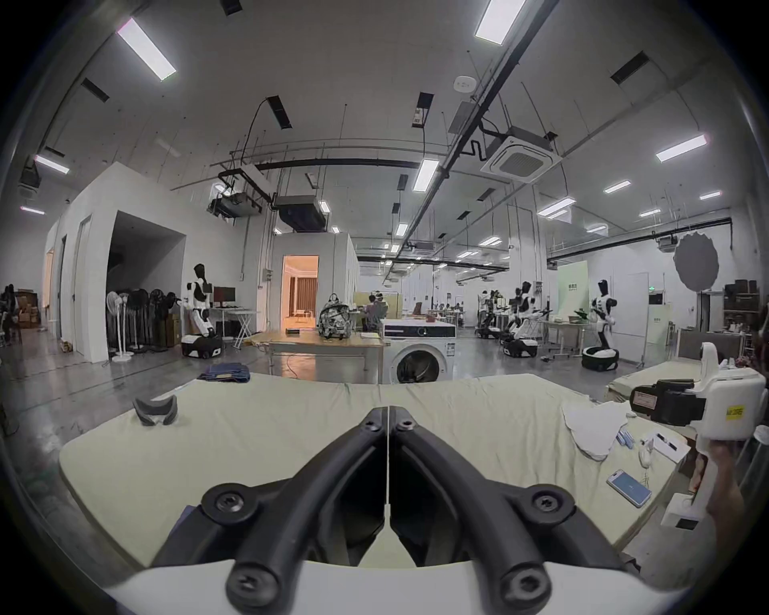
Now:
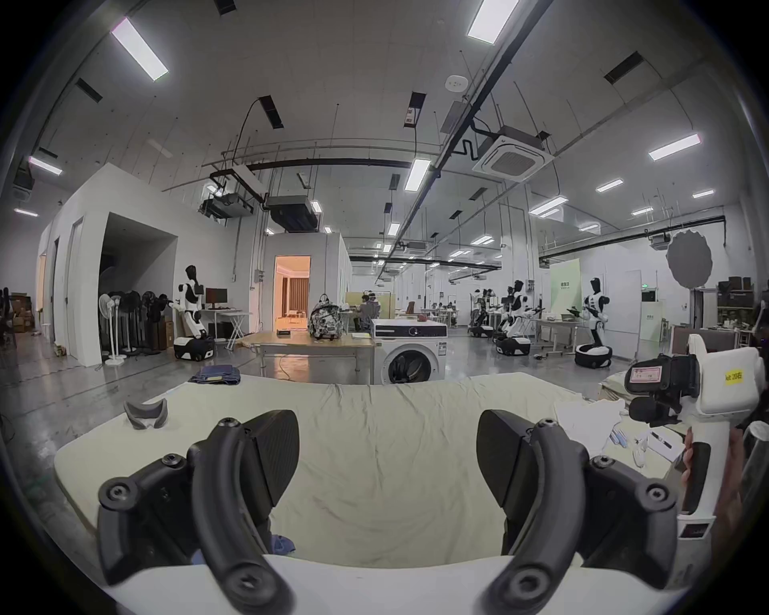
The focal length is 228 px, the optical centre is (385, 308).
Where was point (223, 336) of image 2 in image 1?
[231, 334]
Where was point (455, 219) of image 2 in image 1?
[463, 220]
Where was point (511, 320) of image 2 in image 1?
[518, 321]
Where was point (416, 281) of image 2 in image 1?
[424, 281]
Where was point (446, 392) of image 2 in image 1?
[455, 393]
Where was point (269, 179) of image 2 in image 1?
[277, 178]
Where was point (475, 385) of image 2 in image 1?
[484, 386]
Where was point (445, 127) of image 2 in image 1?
[454, 128]
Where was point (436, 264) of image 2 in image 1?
[444, 265]
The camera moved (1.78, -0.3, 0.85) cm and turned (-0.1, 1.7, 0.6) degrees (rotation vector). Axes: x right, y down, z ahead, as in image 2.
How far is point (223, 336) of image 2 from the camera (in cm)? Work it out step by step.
In image 1: (231, 334)
Lens distortion: too large to triangulate
Depth ≈ 464.3 cm
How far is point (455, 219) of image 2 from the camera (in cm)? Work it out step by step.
In image 1: (463, 220)
Lens distortion: too large to triangulate
Depth ≈ 913.7 cm
